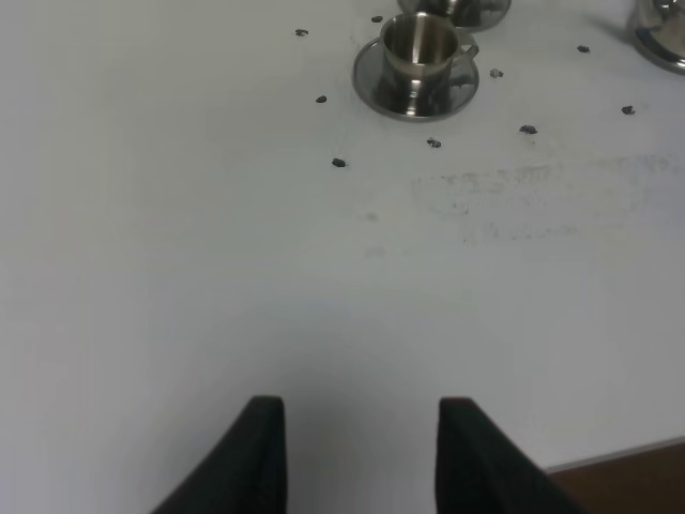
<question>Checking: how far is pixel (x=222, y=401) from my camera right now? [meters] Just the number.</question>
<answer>0.340</answer>
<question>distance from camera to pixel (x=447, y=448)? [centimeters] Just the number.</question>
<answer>11.0</answer>
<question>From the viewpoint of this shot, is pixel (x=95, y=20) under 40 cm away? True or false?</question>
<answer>false</answer>
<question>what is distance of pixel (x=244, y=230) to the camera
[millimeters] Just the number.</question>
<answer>403</answer>
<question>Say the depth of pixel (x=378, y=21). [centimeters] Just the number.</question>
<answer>52.6</answer>
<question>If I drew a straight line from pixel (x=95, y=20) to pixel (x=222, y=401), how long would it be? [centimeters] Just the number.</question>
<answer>33.7</answer>
